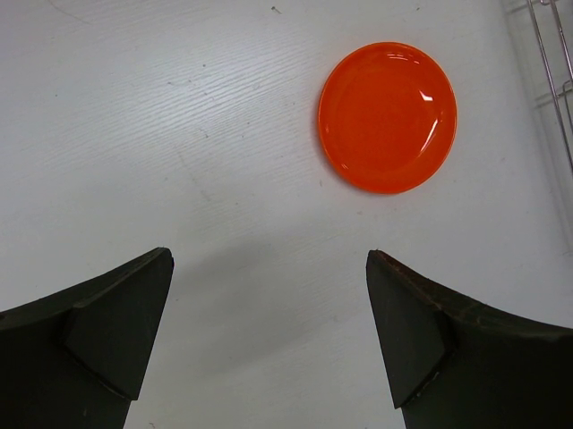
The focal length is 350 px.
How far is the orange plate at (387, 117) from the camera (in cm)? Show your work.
Actual size ~ 15.2 cm
Opposite edges: (386, 42), (386, 194)
Apparent size = 194 - 42 = 152 px
Distance = focal length * actual size / apparent size = 350 * 15.2 / 152 = 35.0 cm
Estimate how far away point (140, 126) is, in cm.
33.5
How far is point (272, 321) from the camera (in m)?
0.380
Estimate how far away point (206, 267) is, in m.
0.362
